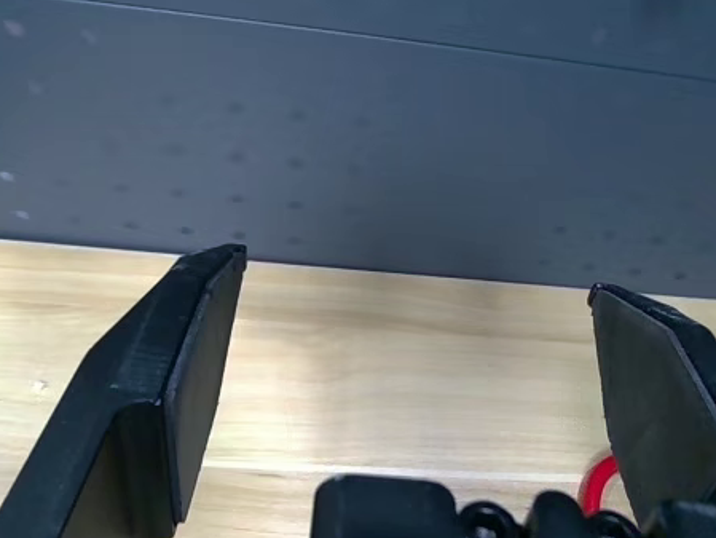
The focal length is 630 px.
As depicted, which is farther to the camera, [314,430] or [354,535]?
[314,430]

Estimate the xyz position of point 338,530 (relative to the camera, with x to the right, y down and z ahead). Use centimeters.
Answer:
(-0.2, 2.5, 6.2)

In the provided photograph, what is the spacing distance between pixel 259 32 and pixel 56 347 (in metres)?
0.152

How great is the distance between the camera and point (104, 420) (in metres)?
0.076

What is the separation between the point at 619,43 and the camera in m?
0.194

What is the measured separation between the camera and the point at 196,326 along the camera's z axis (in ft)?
0.303

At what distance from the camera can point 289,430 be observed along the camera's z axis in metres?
0.241

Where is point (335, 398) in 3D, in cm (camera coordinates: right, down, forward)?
(-0.9, 5.1, 24.9)

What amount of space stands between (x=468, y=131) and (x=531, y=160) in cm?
3.0

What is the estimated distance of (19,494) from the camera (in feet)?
0.223

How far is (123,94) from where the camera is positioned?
0.226 metres

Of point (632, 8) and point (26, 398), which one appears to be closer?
point (632, 8)

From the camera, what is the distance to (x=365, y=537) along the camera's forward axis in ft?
0.201

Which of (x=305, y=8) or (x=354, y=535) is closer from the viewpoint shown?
(x=354, y=535)

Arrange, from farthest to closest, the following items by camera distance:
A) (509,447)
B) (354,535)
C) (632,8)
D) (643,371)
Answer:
(509,447) → (632,8) → (643,371) → (354,535)

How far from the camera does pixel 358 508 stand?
64 millimetres

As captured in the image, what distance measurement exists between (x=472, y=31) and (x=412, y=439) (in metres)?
0.147

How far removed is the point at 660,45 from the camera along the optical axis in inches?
7.66

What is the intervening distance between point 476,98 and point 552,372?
118 millimetres

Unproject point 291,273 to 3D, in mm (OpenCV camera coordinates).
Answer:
(-31, 2, 288)

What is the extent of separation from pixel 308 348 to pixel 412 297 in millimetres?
53

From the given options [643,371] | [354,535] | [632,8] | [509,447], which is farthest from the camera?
[509,447]

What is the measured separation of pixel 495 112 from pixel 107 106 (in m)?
0.140
